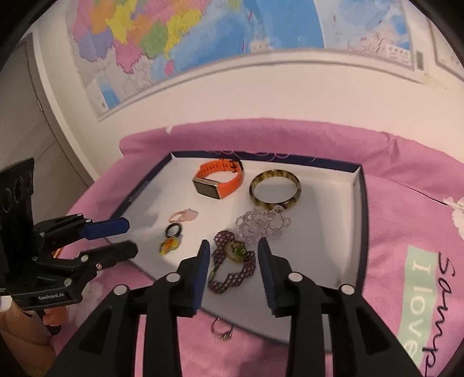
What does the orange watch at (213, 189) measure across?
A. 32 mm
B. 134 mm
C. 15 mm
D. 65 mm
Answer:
D
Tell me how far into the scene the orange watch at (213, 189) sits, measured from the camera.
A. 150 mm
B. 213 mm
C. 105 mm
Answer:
B
